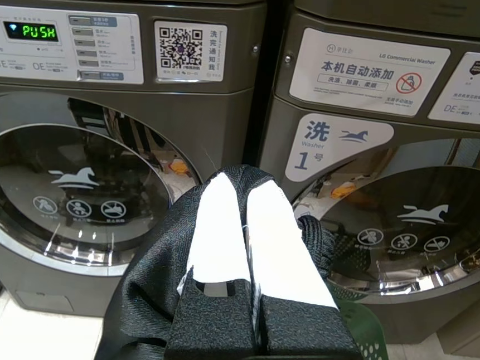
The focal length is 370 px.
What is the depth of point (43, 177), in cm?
72.7
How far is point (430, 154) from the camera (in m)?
0.603
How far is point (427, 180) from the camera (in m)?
0.660
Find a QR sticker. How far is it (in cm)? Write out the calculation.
Position in the image: (189, 42)
Edge pixels: (156, 49), (224, 54)
Size in pixels = √((224 − 156)² + (54 − 49)²) = 68 px
True size ≈ 9.8 cm
Distance = focal length × true size ÷ size in pixels = 370 × 9.8 ÷ 68 = 53.3 cm
